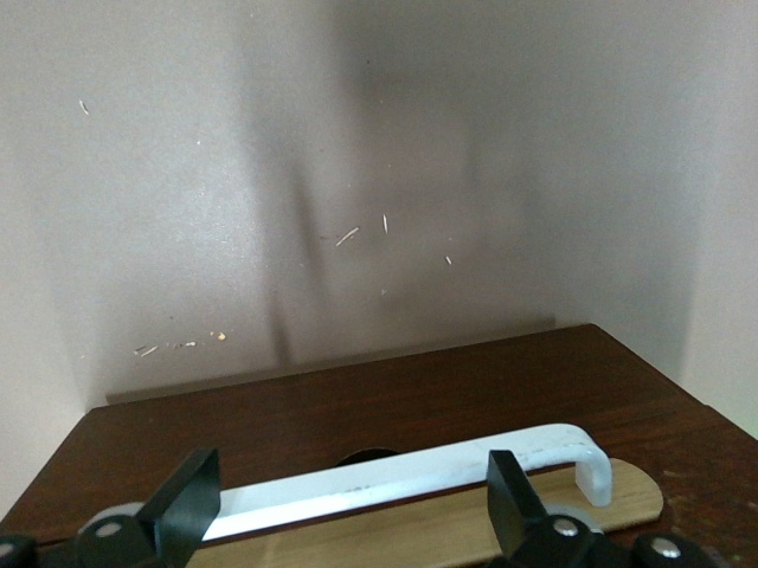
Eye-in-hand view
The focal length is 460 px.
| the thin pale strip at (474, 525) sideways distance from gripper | 0.04 meters right |
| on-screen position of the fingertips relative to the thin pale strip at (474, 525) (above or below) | above |
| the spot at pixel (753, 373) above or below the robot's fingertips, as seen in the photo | above |
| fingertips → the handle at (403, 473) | 0.02 meters |
